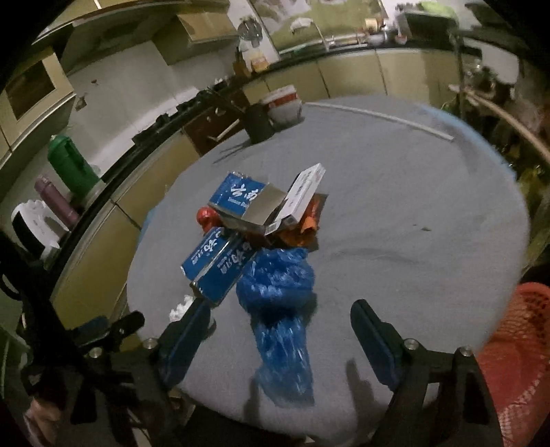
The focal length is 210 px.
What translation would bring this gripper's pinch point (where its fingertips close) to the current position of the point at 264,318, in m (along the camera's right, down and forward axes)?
(-0.014, 0.034, 0.056)

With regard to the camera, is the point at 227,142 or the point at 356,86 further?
the point at 356,86

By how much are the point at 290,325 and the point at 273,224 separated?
11.6 cm

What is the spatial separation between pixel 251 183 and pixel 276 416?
0.246m

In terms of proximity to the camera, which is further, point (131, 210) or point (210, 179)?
point (131, 210)

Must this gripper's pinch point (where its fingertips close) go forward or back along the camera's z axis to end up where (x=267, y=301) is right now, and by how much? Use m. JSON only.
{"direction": "forward", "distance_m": 0.043}

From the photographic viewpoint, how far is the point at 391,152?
12.20 inches

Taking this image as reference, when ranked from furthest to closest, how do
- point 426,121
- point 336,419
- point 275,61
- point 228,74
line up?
1. point 228,74
2. point 275,61
3. point 426,121
4. point 336,419

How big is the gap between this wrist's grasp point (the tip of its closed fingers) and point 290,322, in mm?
59

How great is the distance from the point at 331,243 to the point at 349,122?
1.226 feet

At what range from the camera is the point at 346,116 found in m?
0.474

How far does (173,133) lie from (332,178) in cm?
72.6

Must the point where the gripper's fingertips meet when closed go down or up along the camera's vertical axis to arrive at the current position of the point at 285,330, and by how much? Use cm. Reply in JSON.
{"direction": "down", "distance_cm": 3.9}

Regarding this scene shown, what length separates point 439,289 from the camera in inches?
6.18

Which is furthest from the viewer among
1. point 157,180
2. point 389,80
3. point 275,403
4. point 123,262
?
point 389,80

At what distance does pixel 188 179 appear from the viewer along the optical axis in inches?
23.33

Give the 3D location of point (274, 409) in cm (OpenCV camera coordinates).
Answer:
(-0.4, 15.4, 15.1)

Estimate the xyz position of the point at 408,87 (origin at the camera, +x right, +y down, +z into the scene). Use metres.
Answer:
(0.900, -1.073, 0.957)

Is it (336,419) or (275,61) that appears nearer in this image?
(336,419)

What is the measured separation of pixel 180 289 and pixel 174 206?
0.956ft

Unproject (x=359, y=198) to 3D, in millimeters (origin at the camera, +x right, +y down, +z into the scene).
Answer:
(111, -60, 273)

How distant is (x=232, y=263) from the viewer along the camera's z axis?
0.268 metres

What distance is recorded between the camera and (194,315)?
0.312ft

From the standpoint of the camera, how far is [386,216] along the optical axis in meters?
0.237

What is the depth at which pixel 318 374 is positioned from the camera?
0.526 ft

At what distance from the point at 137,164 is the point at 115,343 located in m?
0.689

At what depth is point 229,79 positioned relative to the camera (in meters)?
1.475
